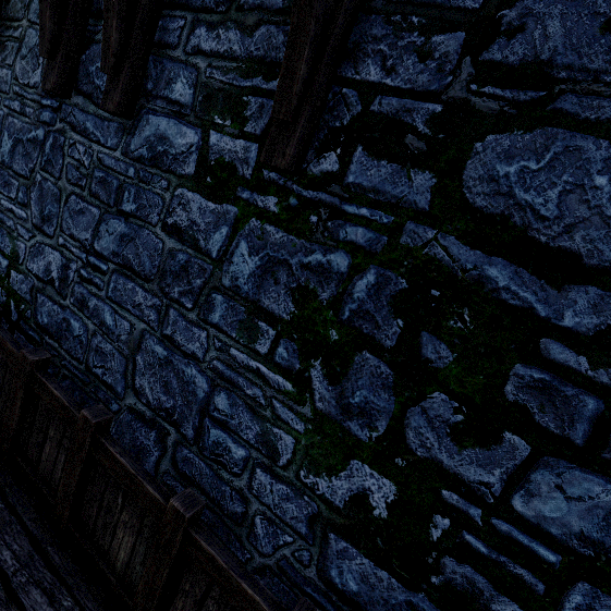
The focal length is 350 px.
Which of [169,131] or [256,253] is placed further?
[169,131]

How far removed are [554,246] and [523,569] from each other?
59.2 inches

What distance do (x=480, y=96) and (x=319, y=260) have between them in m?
1.16

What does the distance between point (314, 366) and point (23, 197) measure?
3688 millimetres

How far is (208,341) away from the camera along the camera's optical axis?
2.52m

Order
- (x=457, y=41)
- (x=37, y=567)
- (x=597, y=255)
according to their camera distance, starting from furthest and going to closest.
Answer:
(x=37, y=567)
(x=457, y=41)
(x=597, y=255)

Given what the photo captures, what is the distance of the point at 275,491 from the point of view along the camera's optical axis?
2.30 metres

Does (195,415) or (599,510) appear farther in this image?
(195,415)

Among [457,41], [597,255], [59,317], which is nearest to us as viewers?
[597,255]

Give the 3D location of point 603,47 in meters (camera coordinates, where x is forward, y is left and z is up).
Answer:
(1.44, -1.27, 1.10)

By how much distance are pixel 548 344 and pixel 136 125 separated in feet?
10.6

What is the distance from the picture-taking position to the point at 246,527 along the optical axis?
94.9 inches

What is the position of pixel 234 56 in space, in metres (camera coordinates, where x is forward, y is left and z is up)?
(2.33, 0.48, 1.71)

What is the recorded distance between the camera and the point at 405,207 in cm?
185

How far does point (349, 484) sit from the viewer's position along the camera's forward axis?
2.05m

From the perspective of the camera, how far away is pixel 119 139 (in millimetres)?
2911

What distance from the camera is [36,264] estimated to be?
3.55m

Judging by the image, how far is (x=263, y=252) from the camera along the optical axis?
2.28 metres

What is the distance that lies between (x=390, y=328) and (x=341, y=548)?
133 centimetres

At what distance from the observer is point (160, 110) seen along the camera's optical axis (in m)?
2.67

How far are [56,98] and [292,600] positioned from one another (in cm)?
463

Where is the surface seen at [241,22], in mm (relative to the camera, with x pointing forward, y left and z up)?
(2296, 435, 1919)
